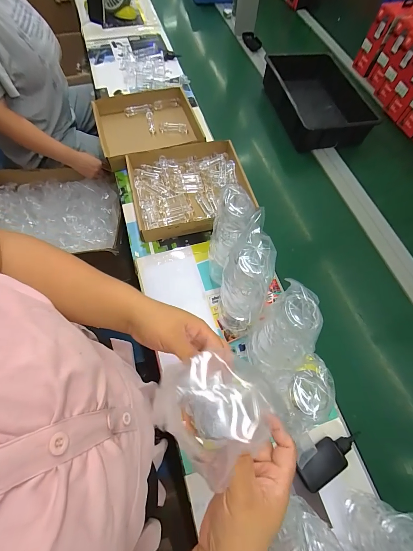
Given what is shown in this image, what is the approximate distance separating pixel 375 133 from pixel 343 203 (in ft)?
1.33

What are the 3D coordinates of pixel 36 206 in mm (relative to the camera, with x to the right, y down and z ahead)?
(-604, -246, 955)

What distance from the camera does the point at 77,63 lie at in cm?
150.2

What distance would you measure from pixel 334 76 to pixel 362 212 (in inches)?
23.47

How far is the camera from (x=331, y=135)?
87.1 centimetres

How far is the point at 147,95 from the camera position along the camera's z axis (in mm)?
927

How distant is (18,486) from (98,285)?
197mm

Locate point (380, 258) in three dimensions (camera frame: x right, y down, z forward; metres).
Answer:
(0.509, -0.049, 0.788)

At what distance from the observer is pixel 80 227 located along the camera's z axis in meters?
0.95

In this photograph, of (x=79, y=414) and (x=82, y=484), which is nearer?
(x=82, y=484)

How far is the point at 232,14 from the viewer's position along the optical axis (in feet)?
4.22

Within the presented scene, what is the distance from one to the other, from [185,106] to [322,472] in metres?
1.10

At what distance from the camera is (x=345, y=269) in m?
0.86

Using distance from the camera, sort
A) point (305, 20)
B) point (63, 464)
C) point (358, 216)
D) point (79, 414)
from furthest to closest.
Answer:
point (305, 20)
point (358, 216)
point (79, 414)
point (63, 464)

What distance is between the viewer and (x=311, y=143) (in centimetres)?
90.7

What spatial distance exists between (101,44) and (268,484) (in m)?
1.53

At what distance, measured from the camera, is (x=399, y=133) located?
38.68 inches

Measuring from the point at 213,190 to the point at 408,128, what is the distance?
0.76 metres

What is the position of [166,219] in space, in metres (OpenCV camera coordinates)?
(-0.110, -0.153, 0.733)

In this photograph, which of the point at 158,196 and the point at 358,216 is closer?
the point at 158,196

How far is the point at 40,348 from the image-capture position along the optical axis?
215mm

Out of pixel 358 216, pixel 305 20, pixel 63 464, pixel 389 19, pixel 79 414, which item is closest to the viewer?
pixel 63 464
